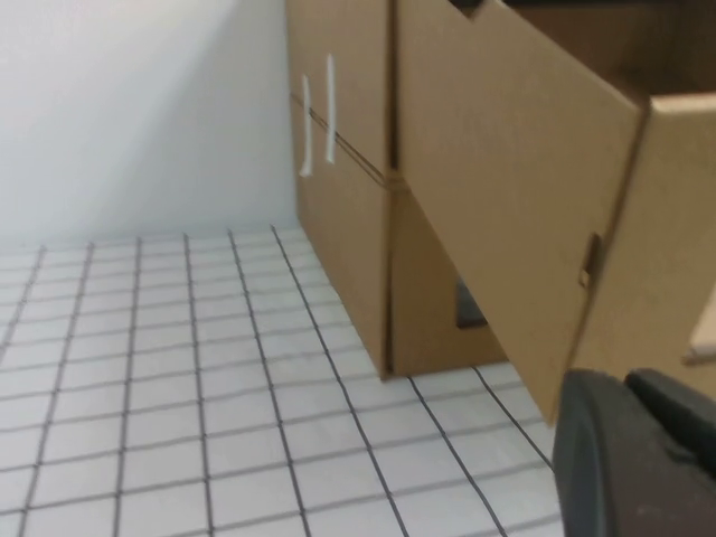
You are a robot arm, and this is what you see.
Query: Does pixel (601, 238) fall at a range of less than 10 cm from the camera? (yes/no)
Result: no
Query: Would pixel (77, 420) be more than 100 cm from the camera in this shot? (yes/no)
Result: no
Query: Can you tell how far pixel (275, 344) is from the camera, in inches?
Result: 20.5 in
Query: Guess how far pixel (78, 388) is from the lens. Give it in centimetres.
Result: 46.9 cm
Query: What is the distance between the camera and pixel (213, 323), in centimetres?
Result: 54.9 cm
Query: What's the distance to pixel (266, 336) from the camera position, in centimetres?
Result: 53.2 cm
